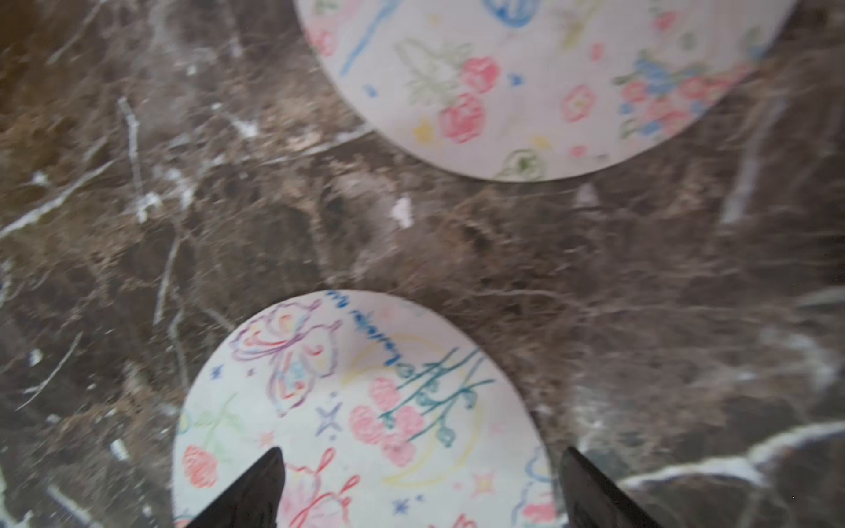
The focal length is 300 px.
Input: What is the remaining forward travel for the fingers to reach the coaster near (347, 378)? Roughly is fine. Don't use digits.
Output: three centimetres
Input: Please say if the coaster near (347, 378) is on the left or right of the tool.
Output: left
